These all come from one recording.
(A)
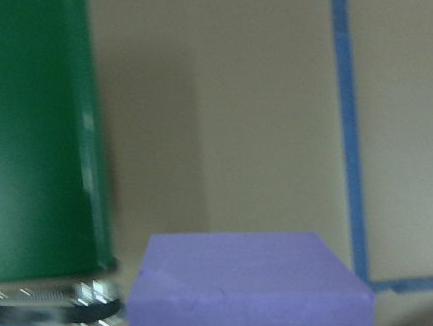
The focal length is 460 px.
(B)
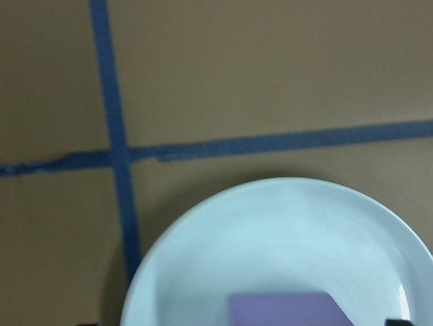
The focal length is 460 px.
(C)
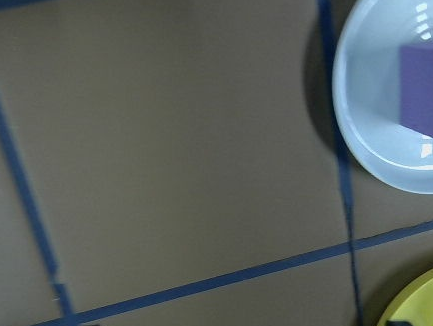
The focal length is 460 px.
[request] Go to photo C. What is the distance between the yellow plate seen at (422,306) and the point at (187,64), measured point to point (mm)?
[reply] 308 mm
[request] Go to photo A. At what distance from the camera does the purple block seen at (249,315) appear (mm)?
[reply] 114 mm
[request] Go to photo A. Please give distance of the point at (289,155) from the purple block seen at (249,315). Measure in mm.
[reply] 190 mm
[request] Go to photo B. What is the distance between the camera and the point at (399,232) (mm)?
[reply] 271 mm
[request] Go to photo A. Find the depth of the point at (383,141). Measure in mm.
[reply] 295 mm
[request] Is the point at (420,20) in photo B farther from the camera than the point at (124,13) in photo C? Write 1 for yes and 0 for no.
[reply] 0
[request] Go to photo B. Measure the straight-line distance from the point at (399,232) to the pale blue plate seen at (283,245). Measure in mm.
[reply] 67 mm
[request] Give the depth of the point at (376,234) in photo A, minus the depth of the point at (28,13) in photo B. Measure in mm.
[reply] 40 mm
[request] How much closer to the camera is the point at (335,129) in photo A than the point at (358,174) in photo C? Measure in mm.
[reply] 100 mm
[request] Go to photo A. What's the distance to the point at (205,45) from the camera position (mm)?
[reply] 288 mm
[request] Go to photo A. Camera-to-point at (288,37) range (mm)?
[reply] 288 mm
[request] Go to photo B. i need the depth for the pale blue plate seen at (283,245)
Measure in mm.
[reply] 272 mm
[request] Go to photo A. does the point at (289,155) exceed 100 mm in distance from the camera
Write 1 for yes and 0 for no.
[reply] 1
